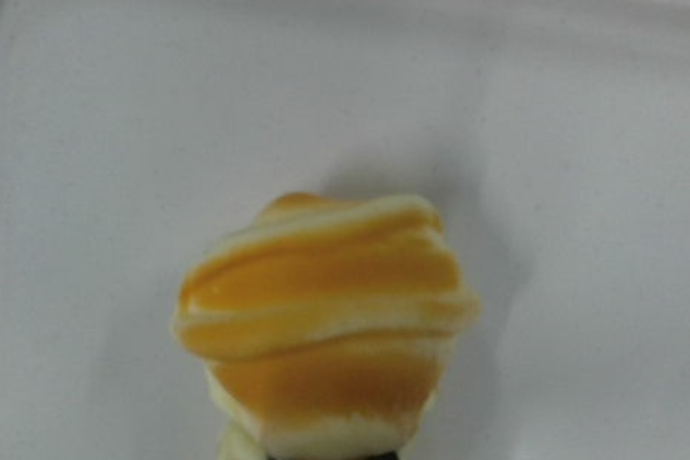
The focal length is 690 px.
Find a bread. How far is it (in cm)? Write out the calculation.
Position in the image: (324, 324)
Edges: (217, 400), (452, 252)
Apparent size = √((452 - 217)² + (400 - 252)²) = 278 px
True size ≈ 5.4 cm
Distance from the camera = focal length × true size / apparent size = 690 × 5.4 / 278 = 13.4 cm
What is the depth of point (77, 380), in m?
0.175
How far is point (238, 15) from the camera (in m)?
0.153
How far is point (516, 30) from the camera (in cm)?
14.6
